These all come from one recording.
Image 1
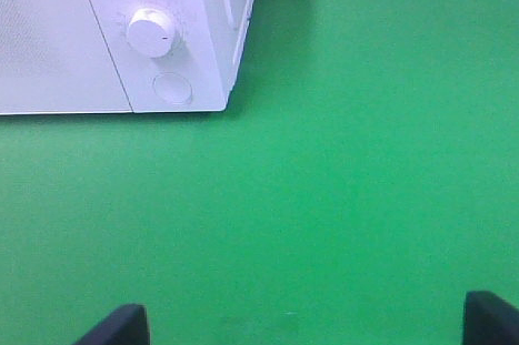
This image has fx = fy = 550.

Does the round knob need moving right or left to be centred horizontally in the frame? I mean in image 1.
Right
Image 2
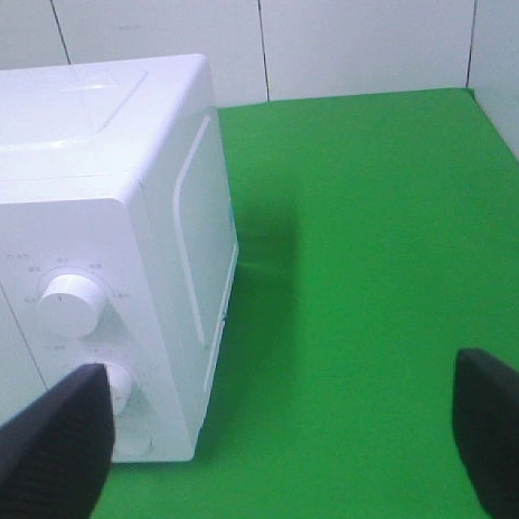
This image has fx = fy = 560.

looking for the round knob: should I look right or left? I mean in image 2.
Left
